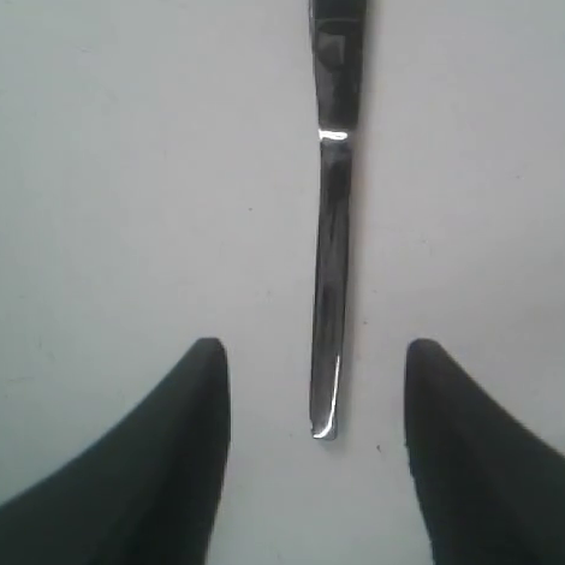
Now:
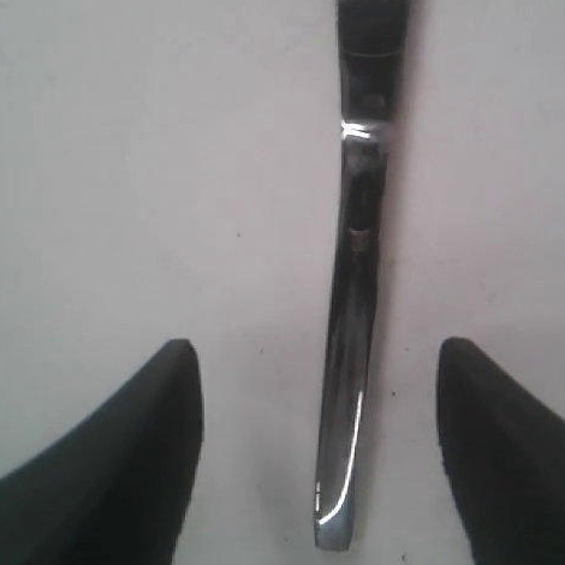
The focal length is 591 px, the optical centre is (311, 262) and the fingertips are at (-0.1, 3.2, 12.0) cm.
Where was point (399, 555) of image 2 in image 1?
[375, 446]
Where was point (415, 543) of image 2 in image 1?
[387, 439]
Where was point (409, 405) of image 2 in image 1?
[379, 331]
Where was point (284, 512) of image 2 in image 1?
[287, 415]
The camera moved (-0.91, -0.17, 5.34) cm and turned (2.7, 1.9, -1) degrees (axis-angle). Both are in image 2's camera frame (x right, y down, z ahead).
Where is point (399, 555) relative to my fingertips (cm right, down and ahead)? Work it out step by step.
Match in image 1: (375, 446)
Lens distortion: small
Corrected for the turn = (375, 446) rotated by (-2.7, -1.9, 1) degrees = (353, 477)
Disparity in y = 477 - 555 = -78 px
Pixels from centre = 477 - 262 = 215 px
Depth = (focal length * move down - pixels from centre * move ahead) / disparity = (591 * (-0.17) - 215 * 5.34) / (-78) = (-100.47 - 1148.1) / (-78) = -1248.57 / (-78) = 16.0 cm
Right of the camera = (x - centre x) * depth / focal length = (399 - 311) * 16.0 / 591 = 2.4 cm
Down from the camera = (y - centre y) * depth / focal length = (555 - 262) * 16.0 / 591 = 7.9 cm
From the fingertips = (right, down, depth) - fingertips = (2.4, 7.9, 16.0) - (-0.1, 3.2, 12.0) = (2.5, 4.7, 4.0) cm
Between the fingers? no
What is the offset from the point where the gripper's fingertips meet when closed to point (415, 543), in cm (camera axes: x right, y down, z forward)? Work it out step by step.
Match in image 1: (387, 439)
Lens distortion: small
Corrected for the turn = (387, 439) rotated by (-2.7, -1.9, 1) degrees = (365, 470)
Disparity in y = 470 - 543 = -73 px
Pixels from centre = 470 - 262 = 208 px
Depth = (focal length * move down - pixels from centre * move ahead) / disparity = (591 * (-0.17) - 208 * 5.34) / (-73) = (-100.47 - 1110.72) / (-73) = -1211.19 / (-73) = 16.6 cm
Right of the camera = (x - centre x) * depth / focal length = (415 - 311) * 16.6 / 591 = 2.9 cm
Down from the camera = (y - centre y) * depth / focal length = (543 - 262) * 16.6 / 591 = 7.9 cm
From the fingertips = (right, down, depth) - fingertips = (2.9, 7.9, 16.6) - (-0.1, 3.2, 12.0) = (3.0, 4.7, 4.6) cm
Between the fingers? no
